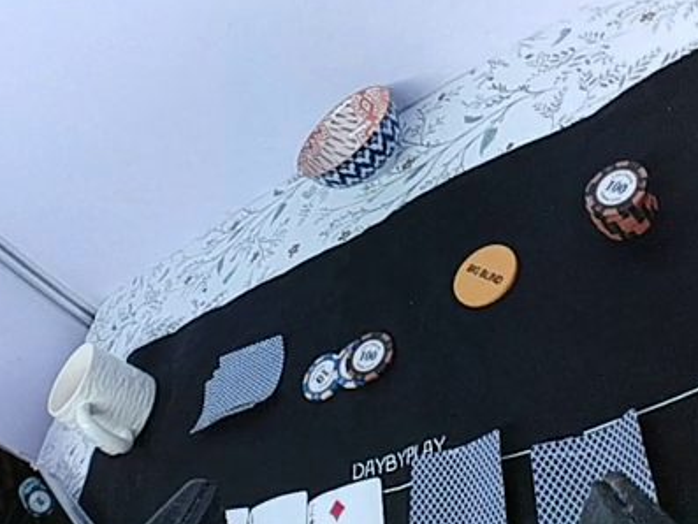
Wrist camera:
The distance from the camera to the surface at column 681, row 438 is 240 mm.
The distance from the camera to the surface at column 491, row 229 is 417 mm.
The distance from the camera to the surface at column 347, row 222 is 568 mm.
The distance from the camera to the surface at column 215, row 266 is 718 mm.
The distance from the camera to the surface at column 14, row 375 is 845 mm.
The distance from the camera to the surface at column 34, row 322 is 910 mm.
